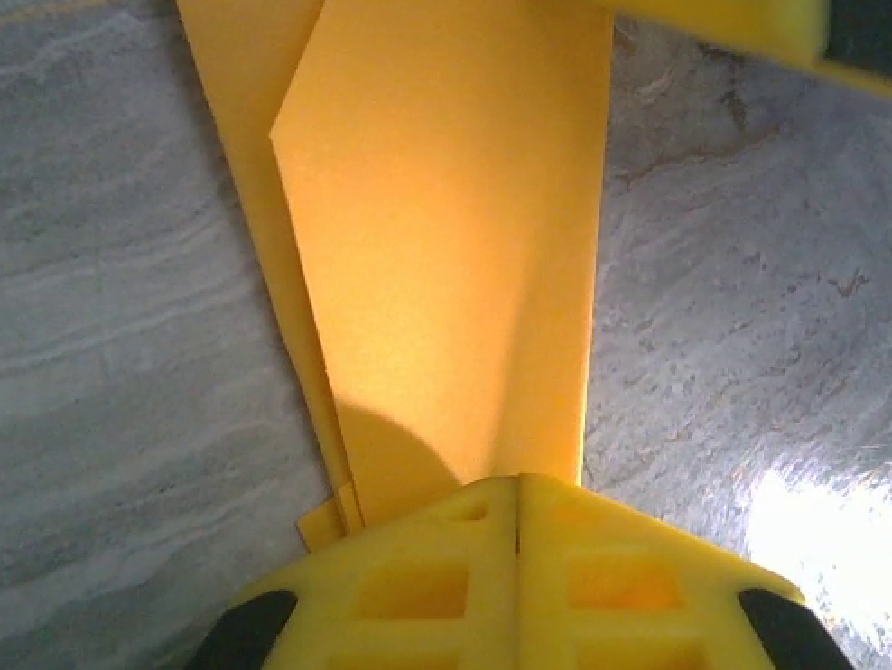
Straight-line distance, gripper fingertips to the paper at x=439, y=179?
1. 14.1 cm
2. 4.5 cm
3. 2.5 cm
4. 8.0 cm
2

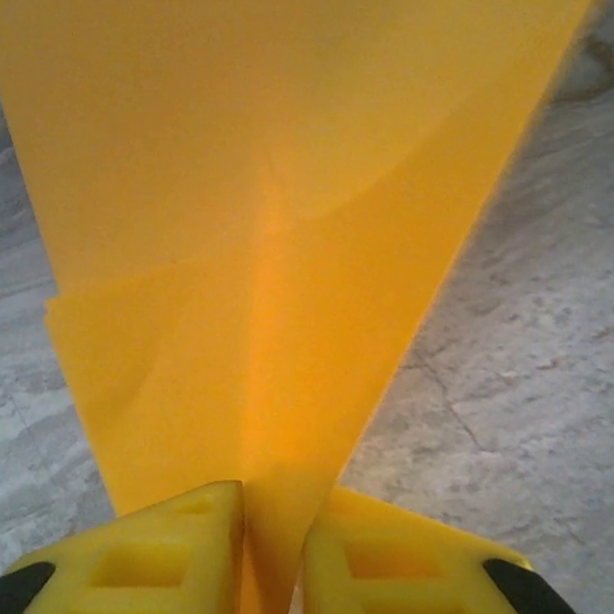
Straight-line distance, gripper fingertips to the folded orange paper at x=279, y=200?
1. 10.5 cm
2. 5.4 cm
2

